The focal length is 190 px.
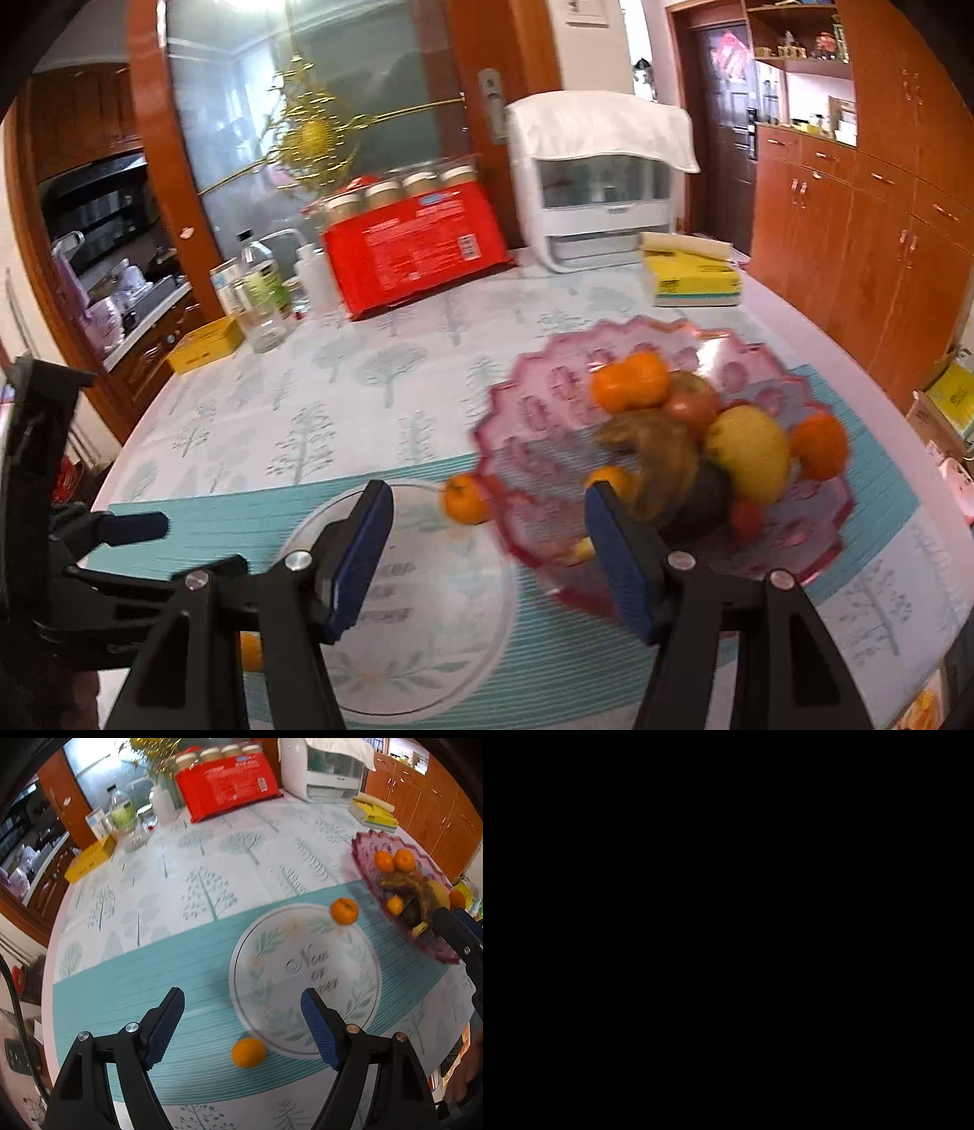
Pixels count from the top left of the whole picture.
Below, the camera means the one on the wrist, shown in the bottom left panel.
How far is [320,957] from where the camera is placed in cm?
22.0

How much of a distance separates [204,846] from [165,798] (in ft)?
0.800

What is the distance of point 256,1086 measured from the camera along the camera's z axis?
16.1cm

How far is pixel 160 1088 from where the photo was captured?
6.47 inches

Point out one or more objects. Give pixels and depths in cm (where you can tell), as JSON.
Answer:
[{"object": "loose mandarin", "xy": [343, 911], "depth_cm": 21.2}, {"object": "table", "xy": [151, 906], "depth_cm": 29.0}, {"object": "plate", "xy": [365, 843], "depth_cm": 23.7}, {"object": "red pack", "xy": [226, 782]}]

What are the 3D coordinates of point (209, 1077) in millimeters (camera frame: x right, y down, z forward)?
(-35, 155, 171)

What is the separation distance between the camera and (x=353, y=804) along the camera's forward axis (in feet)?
1.158

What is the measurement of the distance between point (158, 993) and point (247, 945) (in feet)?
0.439

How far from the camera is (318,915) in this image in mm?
248

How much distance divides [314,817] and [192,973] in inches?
18.69

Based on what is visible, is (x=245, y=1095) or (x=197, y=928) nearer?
(x=245, y=1095)

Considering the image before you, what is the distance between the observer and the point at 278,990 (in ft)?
0.688

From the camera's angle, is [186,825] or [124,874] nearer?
[124,874]

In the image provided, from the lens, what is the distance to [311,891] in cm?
26.8

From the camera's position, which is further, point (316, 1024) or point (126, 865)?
point (126, 865)

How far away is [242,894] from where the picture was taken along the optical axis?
277mm

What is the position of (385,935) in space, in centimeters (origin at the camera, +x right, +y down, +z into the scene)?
(22.2, -1.0, 22.0)

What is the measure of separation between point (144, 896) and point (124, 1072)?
1.057 feet
